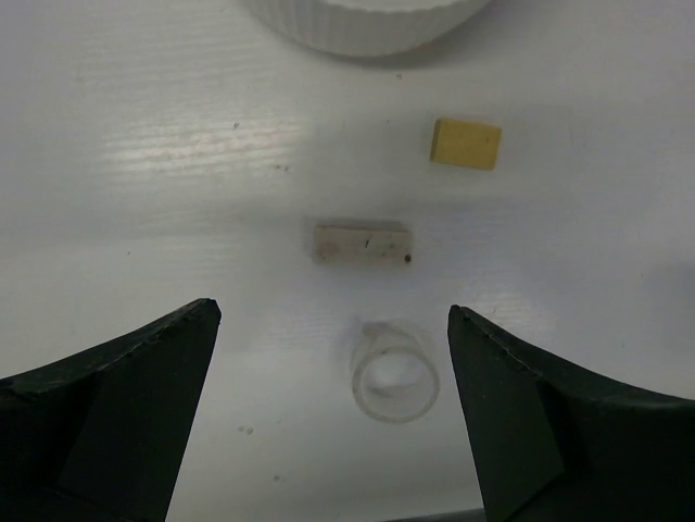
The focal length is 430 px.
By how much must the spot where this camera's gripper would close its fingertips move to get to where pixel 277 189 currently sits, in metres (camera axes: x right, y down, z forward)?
(-0.031, -0.057, 0.079)

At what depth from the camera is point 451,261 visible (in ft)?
0.81

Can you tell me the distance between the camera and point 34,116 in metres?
0.21

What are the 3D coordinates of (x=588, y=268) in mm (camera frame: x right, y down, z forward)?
(143, 2, 253)

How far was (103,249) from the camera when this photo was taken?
0.753ft

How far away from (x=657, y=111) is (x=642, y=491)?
0.814 feet

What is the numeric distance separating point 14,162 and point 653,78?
0.34 metres

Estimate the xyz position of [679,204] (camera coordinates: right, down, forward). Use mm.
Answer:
(194, -35, 247)

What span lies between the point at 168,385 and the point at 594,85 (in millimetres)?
249

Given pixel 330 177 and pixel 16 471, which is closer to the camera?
pixel 16 471

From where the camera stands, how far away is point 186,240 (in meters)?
0.23

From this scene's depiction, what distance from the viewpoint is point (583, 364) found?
26.9 centimetres

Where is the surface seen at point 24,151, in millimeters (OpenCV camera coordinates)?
(-164, -58, 214)

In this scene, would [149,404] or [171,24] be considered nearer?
[149,404]

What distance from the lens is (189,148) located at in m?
0.22

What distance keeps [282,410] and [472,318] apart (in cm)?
17.3

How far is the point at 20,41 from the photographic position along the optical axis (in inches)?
7.96

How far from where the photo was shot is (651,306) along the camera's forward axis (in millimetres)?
262

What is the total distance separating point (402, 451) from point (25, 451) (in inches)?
9.69

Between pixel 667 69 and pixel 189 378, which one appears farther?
pixel 667 69

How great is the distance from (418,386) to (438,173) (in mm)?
129

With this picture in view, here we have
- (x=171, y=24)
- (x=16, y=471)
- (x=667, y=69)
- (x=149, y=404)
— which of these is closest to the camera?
(x=16, y=471)

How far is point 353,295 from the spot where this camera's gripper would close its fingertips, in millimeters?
97

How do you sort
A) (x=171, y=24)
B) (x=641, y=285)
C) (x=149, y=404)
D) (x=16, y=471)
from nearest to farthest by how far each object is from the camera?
(x=16, y=471), (x=149, y=404), (x=171, y=24), (x=641, y=285)

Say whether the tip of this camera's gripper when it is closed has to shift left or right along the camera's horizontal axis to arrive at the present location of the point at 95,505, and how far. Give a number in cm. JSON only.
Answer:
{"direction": "left", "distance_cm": 4.3}

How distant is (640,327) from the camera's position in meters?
0.27

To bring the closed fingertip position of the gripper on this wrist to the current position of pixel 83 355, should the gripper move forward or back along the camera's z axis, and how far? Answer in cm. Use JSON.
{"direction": "back", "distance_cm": 5.4}
